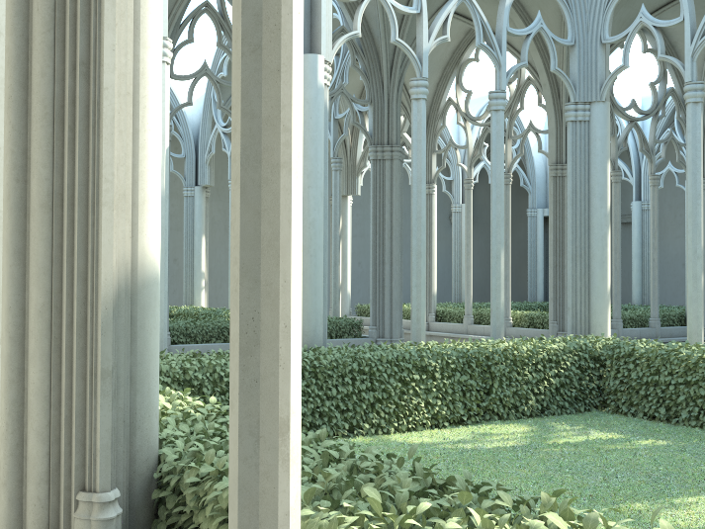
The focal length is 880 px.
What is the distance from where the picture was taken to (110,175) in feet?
11.2

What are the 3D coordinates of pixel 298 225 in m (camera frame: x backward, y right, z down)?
(-2.34, -0.15, -0.10)

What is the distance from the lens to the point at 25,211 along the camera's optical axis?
3.52 meters

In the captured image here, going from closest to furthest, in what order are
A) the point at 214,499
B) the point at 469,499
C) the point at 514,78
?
1. the point at 469,499
2. the point at 214,499
3. the point at 514,78

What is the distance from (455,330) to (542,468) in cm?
1395

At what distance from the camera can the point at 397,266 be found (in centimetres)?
1585

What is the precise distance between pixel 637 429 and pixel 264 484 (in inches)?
314

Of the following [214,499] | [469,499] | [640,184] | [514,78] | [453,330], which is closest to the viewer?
[469,499]

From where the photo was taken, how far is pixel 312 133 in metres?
9.39

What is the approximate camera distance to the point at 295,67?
2.33 m

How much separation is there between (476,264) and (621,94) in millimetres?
8643

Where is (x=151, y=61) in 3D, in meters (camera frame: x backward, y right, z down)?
(-3.75, -0.87, -0.88)

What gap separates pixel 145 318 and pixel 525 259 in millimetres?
32901

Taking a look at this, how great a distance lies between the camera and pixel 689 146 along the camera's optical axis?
10.9m

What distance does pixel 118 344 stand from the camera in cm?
352

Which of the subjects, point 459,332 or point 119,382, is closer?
point 119,382

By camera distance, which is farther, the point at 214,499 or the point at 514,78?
the point at 514,78

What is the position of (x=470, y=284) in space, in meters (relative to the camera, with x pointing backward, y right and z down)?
(-21.04, 2.79, 0.47)

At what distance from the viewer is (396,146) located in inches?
624

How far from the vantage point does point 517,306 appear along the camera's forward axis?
2810 cm

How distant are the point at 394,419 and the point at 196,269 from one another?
14.5m

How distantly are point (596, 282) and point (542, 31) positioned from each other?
3423mm

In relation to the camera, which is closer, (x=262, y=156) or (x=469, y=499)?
(x=262, y=156)
